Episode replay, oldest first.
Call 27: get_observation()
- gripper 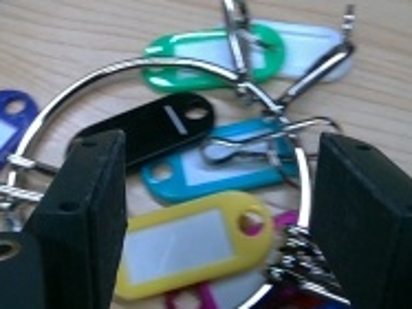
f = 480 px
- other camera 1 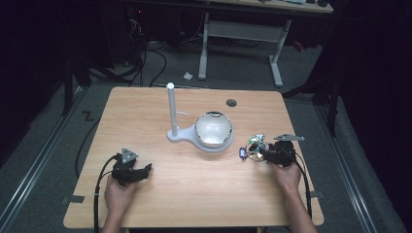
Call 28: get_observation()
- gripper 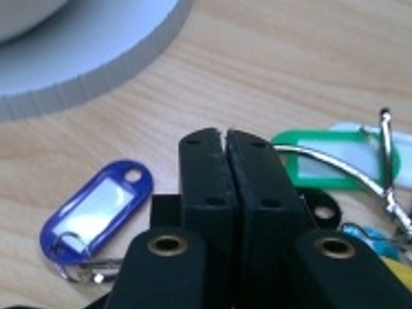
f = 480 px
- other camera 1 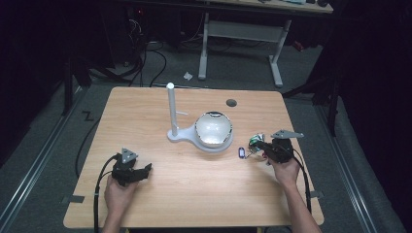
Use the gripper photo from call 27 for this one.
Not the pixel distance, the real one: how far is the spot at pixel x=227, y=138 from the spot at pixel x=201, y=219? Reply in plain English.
The 3D distance between the spot at pixel x=227, y=138 and the spot at pixel x=201, y=219 comes to 2.8 centimeters.
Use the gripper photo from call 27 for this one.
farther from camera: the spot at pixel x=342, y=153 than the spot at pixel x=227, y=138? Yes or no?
No.
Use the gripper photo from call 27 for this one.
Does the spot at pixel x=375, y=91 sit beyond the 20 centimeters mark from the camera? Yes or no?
No.
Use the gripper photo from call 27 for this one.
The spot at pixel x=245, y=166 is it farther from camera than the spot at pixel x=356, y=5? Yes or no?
No.
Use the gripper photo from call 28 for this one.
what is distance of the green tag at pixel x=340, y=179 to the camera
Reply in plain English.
The estimated depth of the green tag at pixel x=340, y=179 from the camera is 17.7 centimeters.
